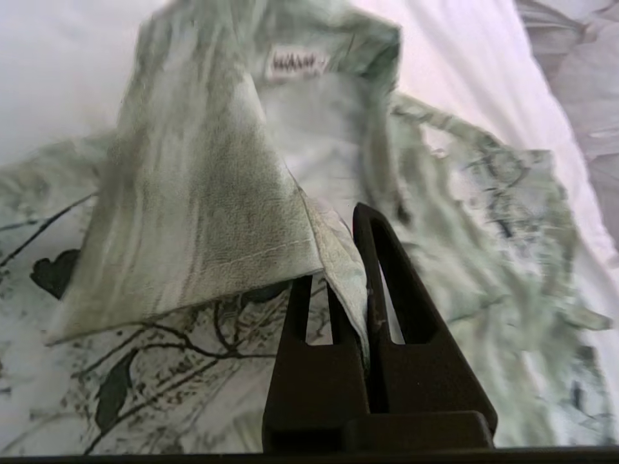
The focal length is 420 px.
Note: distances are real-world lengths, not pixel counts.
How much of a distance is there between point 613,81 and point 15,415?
110.5 centimetres

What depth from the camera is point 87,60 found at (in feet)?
0.637

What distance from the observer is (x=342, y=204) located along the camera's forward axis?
0.261 metres

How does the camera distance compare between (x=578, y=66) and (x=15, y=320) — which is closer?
(x=15, y=320)

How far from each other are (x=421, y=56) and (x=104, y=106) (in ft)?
1.062

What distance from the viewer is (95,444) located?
0.163m

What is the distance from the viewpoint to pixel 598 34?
34.64 inches

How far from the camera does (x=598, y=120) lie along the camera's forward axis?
0.911 meters

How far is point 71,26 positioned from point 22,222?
0.098 metres

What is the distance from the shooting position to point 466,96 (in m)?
0.440

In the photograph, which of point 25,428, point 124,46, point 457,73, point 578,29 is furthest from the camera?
point 578,29

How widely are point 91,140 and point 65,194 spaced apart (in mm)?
28

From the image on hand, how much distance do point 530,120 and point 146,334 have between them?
0.490 metres

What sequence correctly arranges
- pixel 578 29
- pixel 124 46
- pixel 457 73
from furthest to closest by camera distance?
pixel 578 29, pixel 457 73, pixel 124 46

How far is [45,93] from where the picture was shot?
17.9 cm

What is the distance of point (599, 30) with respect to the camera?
877 millimetres

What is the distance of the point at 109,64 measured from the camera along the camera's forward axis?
200 millimetres

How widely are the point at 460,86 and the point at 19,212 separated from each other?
0.419 m

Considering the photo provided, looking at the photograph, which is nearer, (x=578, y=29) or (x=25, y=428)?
(x=25, y=428)

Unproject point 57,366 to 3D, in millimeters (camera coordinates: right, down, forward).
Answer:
(-98, 52, 161)

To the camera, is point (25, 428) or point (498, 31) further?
point (498, 31)

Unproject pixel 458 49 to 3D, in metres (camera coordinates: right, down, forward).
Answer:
(0.165, -0.202, 0.465)

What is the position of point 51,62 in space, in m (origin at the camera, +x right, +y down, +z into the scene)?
(-0.114, -0.075, 0.184)
